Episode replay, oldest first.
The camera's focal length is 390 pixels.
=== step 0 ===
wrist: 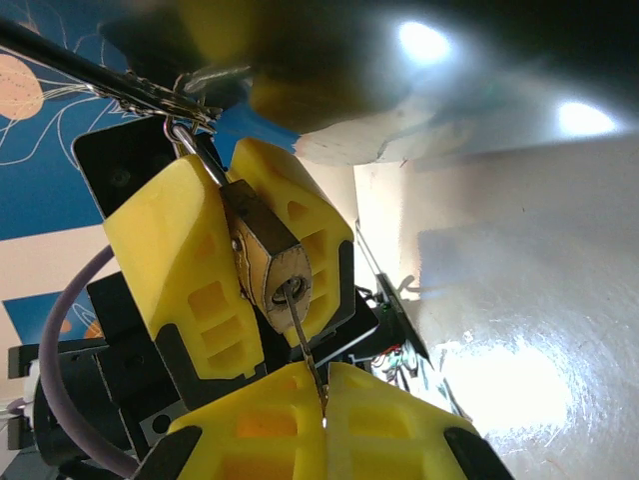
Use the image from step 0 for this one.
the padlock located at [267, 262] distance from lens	7.9 cm.
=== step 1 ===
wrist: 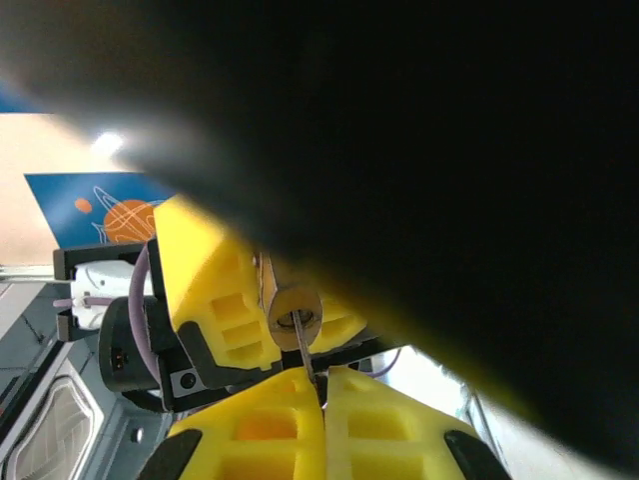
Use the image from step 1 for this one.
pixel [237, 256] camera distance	8.7 cm.
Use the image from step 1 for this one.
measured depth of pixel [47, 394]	210.2 cm.
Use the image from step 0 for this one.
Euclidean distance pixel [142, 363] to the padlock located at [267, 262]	8.4 cm.
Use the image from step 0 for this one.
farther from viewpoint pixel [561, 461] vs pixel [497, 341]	Pixel [497, 341].
